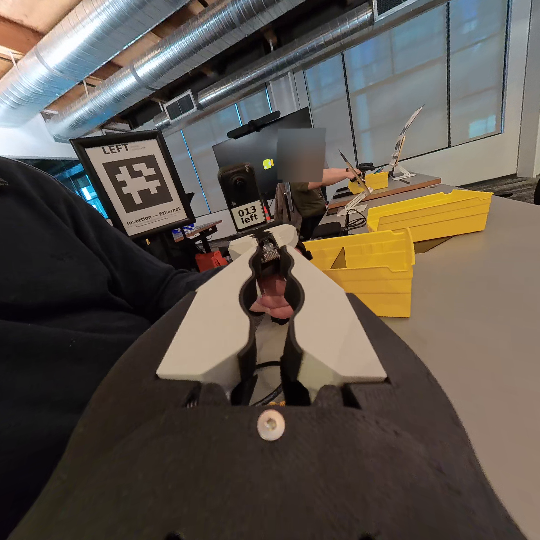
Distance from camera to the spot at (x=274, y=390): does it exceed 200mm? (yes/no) Yes.
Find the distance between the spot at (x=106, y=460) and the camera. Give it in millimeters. 44mm.
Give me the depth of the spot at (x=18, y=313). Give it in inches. 10.0in.
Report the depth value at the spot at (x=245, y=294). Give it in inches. 3.9in.
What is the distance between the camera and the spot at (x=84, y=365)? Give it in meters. 0.273m.
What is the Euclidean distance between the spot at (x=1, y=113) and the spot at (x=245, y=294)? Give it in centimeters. 497.2cm.
